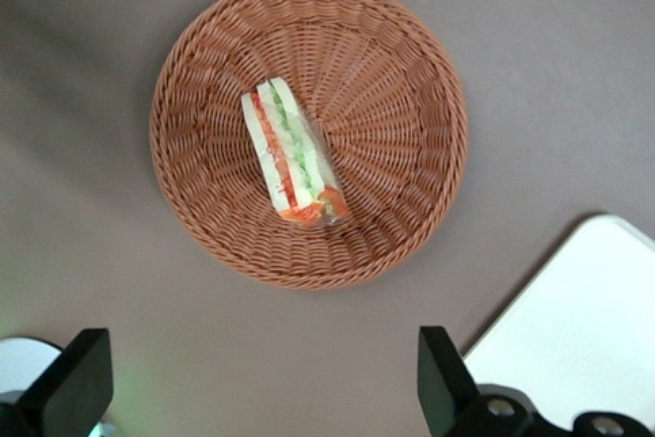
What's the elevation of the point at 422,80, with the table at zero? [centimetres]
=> 2.8 cm.
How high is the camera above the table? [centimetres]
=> 53.0 cm.
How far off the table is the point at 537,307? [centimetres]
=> 0.0 cm.
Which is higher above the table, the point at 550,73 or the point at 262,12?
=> The point at 262,12.
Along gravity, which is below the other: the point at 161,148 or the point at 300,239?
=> The point at 300,239.
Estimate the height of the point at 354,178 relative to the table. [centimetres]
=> 1.8 cm.
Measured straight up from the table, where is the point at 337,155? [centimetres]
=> 1.8 cm.
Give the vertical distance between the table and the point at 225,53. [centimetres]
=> 2.0 cm.
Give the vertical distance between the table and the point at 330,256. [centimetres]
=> 3.5 cm.
